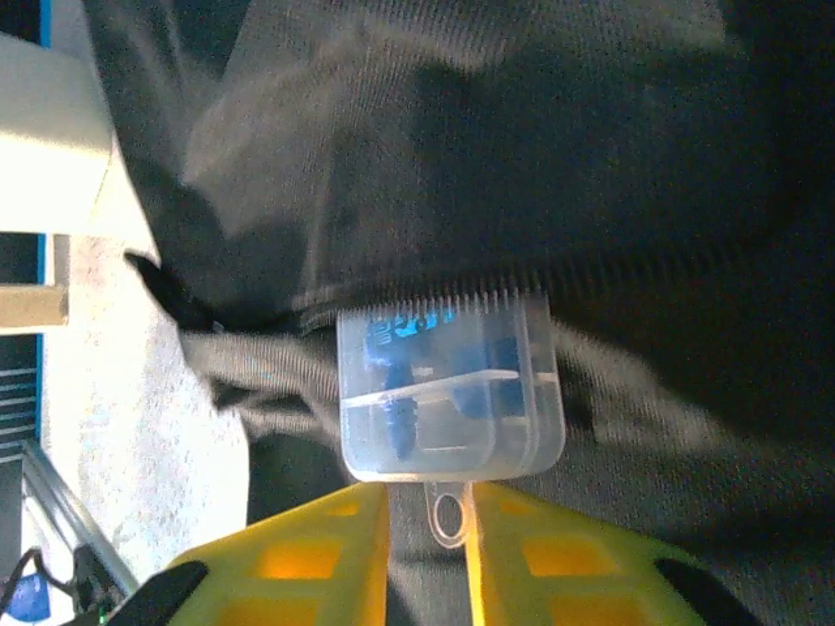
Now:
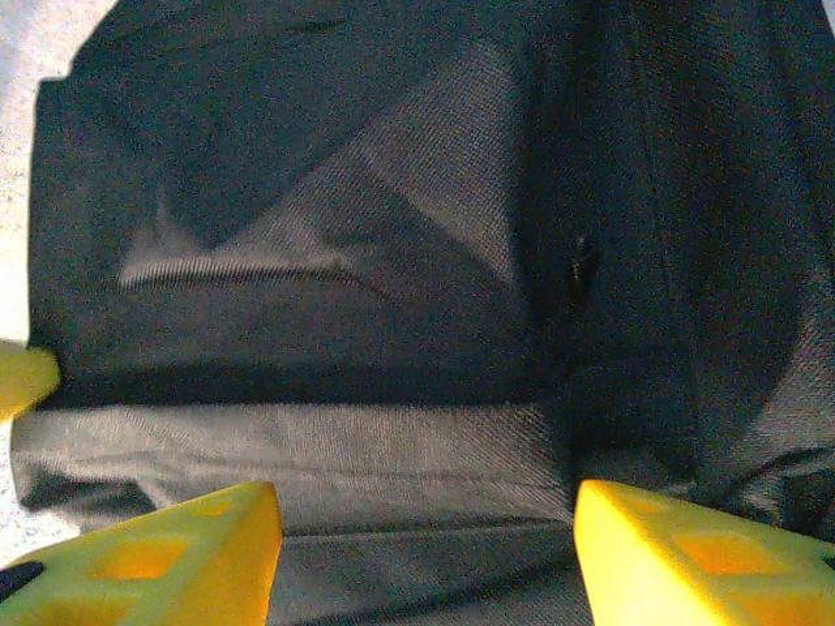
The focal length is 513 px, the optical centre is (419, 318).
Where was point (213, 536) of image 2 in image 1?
on the gripper
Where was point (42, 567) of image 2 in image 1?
on the gripper
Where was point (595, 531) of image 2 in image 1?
on the gripper
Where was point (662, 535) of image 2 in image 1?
on the gripper
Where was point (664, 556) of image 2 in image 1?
on the gripper
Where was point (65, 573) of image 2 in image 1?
on the gripper
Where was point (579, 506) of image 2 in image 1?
on the gripper
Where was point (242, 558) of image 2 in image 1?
on the gripper
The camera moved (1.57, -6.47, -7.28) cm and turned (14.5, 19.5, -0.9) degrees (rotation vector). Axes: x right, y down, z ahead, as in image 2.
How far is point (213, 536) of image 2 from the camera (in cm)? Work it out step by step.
Same point in image 1: it moves with the camera, so can't triangulate
Depth by eye ≈ 7.0 cm
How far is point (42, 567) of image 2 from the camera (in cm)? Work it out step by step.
Same point in image 1: it moves with the camera, so can't triangulate
Depth by eye ≈ 6.3 cm
